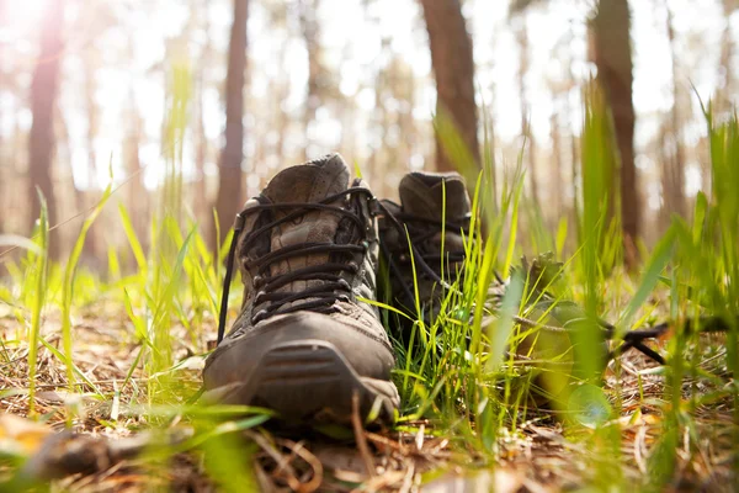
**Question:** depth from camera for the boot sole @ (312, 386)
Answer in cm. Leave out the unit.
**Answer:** 32.9

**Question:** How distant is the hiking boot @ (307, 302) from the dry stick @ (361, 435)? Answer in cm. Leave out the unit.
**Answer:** 11.9

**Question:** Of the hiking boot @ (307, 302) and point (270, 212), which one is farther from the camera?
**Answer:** point (270, 212)

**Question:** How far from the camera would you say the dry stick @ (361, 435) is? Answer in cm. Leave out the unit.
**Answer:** 32.2

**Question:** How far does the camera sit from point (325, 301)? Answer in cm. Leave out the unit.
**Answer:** 42.1

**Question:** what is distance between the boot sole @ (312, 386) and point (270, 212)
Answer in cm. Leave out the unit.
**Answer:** 20.0

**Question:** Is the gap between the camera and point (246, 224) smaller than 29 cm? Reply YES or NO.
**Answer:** NO

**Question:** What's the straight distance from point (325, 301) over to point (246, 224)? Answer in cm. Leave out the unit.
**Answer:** 11.5

